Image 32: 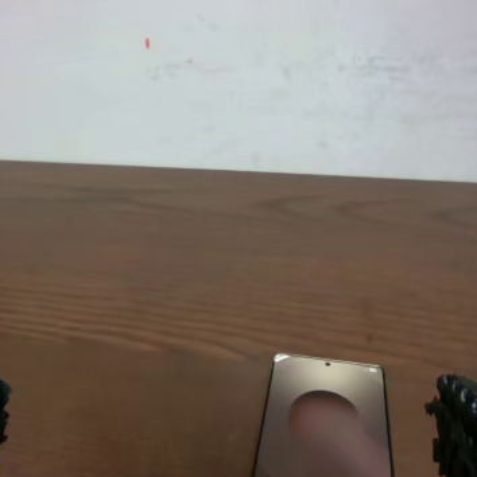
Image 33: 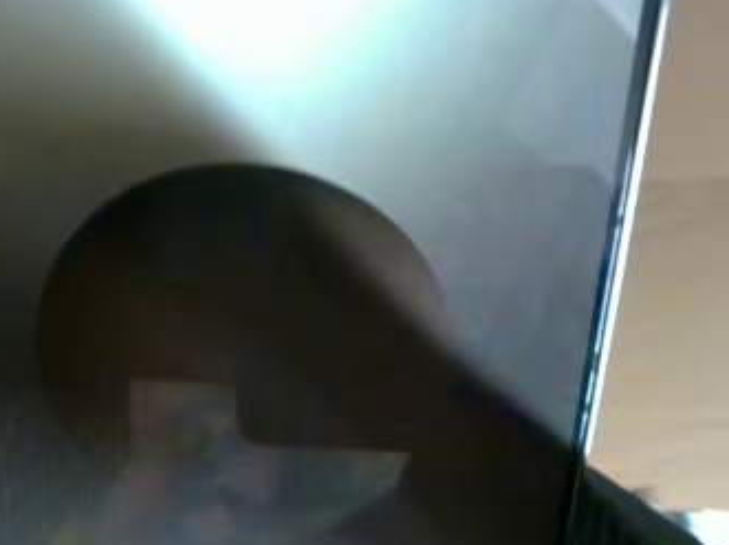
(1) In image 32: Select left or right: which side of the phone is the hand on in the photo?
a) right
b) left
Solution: b
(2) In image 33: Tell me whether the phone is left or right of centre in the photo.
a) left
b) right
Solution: a
